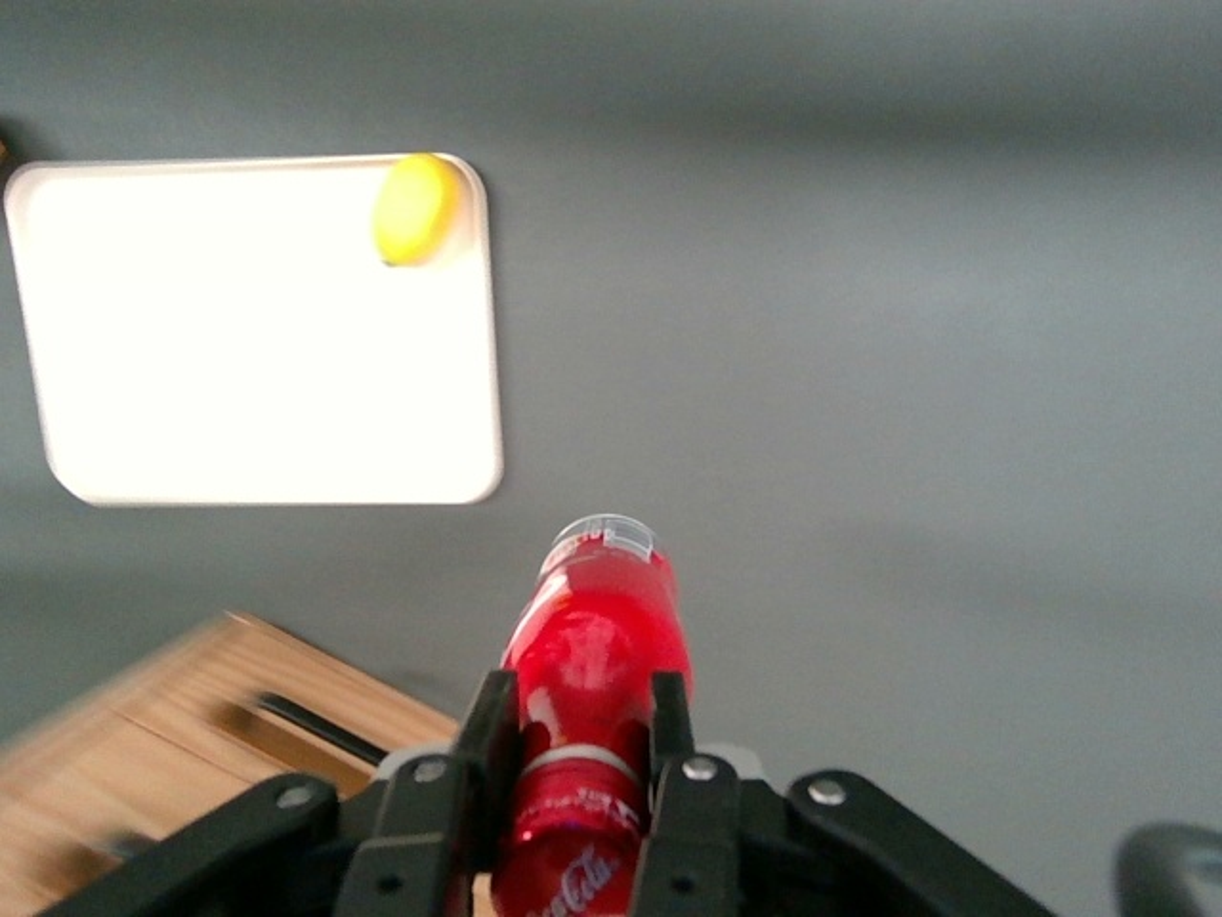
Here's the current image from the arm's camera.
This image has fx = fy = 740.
> To pick up the tray at (79, 469), how wide is it across (millimetres)?
266 mm
> From this vantage point, how far off is the grip itself at (571, 746) (millimetres)?
138 mm
> Find the true width of the lemon at (417, 207). [millimetres]
53 mm
> Estimate the actual length of the tray at (79, 469). [millimetres]
379 mm
> How long is the lemon at (417, 207) physically (millimetres)?
82 mm
> Compute the depth of the lemon at (417, 207) in camera coordinates. [millimetres]
502 mm
